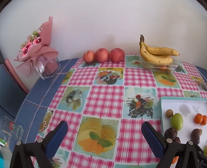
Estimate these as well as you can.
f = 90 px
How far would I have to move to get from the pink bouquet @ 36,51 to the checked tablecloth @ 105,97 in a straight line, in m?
0.360
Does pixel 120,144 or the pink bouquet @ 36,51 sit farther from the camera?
pink bouquet @ 36,51
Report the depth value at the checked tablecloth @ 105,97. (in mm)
294
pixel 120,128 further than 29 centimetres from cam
no
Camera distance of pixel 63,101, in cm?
31.8
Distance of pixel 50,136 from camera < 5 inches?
yes
